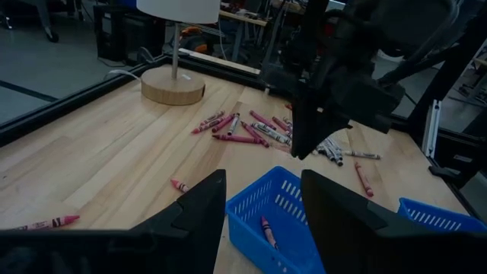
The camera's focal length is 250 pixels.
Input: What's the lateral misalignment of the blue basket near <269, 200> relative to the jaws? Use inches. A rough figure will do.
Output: right 1 in
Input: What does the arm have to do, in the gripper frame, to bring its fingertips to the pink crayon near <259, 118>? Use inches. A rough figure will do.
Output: right 1 in / down 4 in / forward 17 in
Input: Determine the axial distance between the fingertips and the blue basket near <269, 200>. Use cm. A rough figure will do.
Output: 19 cm
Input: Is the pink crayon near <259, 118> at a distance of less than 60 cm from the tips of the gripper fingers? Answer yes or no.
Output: yes
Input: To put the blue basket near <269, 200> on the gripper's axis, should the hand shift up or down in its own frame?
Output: down
